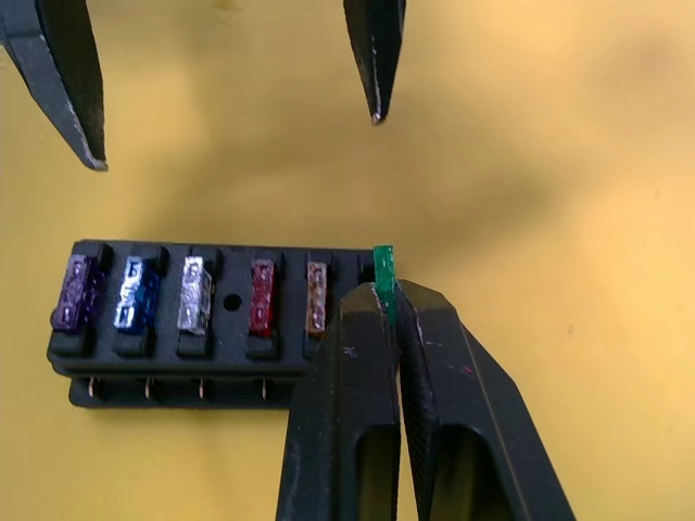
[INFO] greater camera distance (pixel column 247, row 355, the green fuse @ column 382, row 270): Pixel column 247, row 355
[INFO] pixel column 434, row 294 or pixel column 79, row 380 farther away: Pixel column 79, row 380
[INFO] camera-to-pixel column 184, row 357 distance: 11.9 cm
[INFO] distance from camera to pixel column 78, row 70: 11.2 cm
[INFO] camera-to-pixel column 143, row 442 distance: 13.0 cm
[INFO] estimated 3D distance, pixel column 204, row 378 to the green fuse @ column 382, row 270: 6.7 cm
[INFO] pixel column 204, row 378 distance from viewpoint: 12.6 cm
